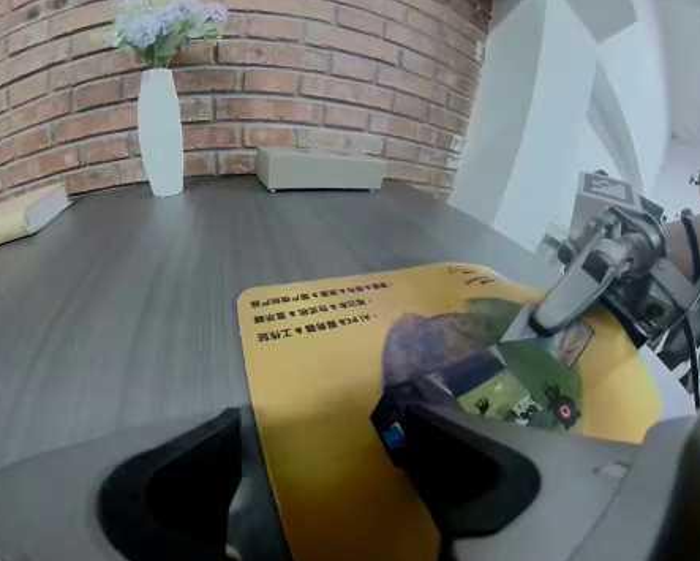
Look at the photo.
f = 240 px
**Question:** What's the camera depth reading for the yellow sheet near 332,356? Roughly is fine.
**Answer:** around 5 inches

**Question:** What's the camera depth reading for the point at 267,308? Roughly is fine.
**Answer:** around 6 inches

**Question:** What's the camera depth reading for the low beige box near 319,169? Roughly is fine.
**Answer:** around 16 inches

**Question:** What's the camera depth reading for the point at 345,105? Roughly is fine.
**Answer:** around 20 inches

